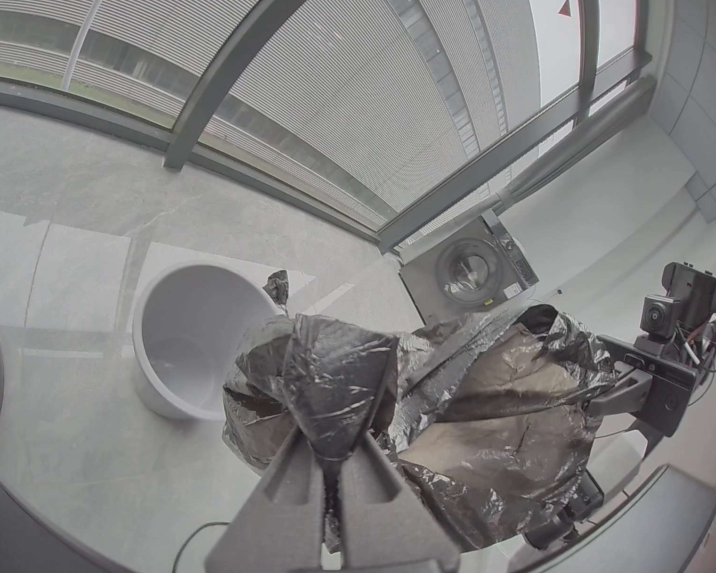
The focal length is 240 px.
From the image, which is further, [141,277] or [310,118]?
[310,118]

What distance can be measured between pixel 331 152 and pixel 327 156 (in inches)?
1.00

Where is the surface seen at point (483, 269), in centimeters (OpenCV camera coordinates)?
(83.6, -10.9, 154.7)

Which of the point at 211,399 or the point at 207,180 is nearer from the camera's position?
the point at 211,399

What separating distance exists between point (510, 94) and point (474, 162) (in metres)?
0.497

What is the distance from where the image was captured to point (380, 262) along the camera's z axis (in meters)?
1.684

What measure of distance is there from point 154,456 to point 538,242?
2.211 metres

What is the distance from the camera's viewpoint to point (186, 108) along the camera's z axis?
537mm

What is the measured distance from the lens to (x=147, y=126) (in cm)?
51.1

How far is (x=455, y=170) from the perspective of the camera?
4.907 feet

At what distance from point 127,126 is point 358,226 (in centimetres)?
129.2

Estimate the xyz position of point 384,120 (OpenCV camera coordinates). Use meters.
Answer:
(0.131, -0.720, 0.939)

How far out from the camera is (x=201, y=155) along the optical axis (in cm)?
66.5

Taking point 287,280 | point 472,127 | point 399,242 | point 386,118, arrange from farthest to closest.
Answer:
1. point 399,242
2. point 472,127
3. point 386,118
4. point 287,280

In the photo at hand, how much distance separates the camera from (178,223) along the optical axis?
541mm

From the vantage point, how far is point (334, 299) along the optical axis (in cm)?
99.9

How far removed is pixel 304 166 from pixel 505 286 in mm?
1378

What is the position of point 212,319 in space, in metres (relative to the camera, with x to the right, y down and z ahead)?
(-0.264, 0.062, 0.396)

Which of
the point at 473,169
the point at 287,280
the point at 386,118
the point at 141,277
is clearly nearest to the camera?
the point at 141,277

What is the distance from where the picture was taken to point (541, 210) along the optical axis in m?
1.556

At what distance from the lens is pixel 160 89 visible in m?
0.463

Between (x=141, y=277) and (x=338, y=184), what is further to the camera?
(x=338, y=184)

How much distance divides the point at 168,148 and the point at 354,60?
27.20 inches
